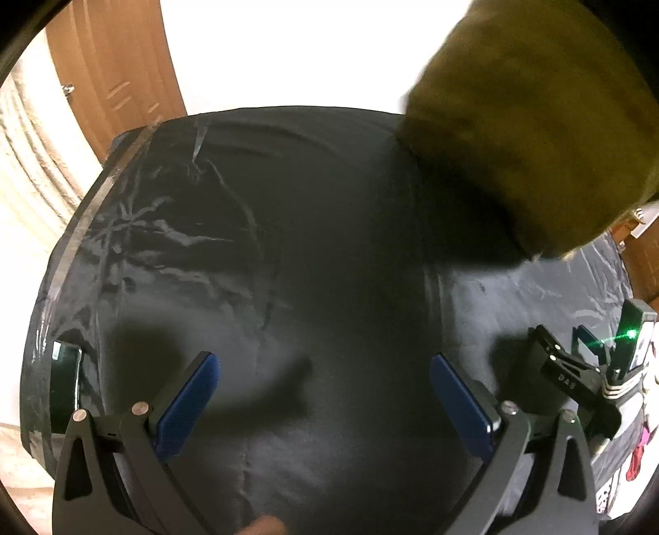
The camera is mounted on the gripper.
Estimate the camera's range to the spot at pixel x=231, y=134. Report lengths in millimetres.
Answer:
333 mm
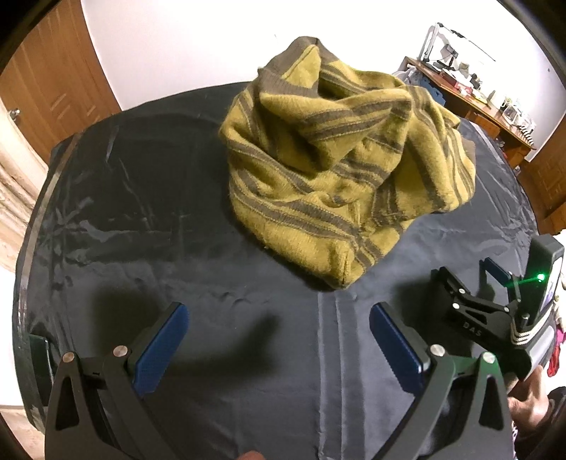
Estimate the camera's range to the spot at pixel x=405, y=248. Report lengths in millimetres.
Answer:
200 mm
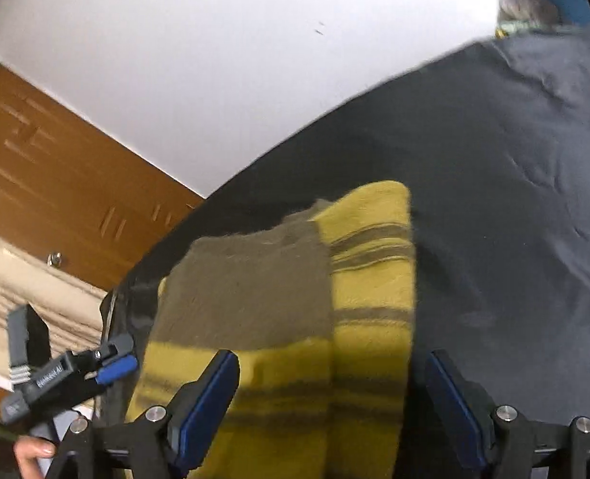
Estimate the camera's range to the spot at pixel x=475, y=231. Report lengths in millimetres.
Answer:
152 mm
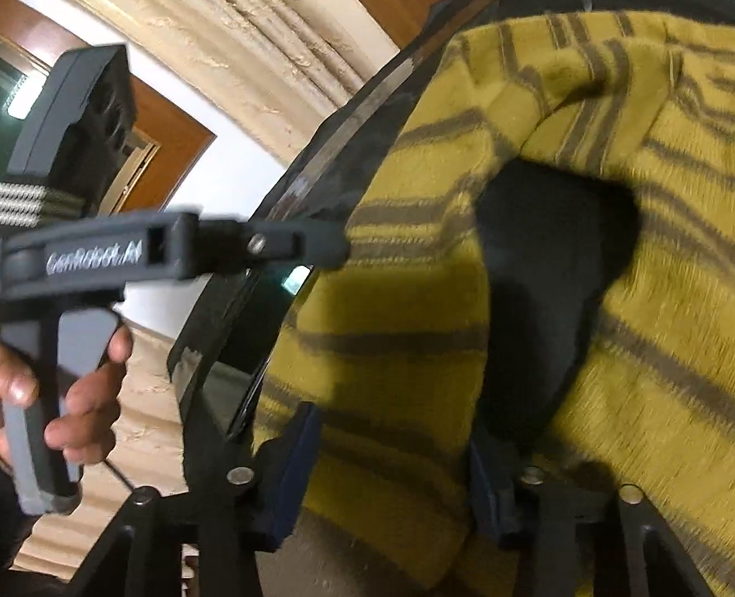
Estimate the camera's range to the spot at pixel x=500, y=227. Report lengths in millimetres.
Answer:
157 mm
